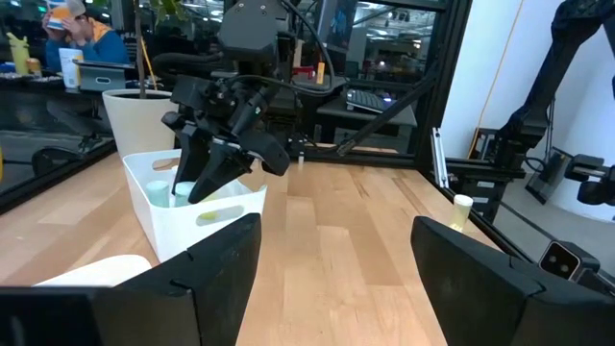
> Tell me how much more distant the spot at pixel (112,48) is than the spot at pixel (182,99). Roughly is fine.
161cm
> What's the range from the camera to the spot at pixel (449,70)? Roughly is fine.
72cm
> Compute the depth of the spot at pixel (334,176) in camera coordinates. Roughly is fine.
69cm
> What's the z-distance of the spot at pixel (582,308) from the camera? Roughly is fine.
5cm
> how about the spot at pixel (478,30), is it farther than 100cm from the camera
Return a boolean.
True
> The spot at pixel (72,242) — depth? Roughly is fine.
38cm
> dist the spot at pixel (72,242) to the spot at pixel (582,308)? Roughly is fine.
47cm
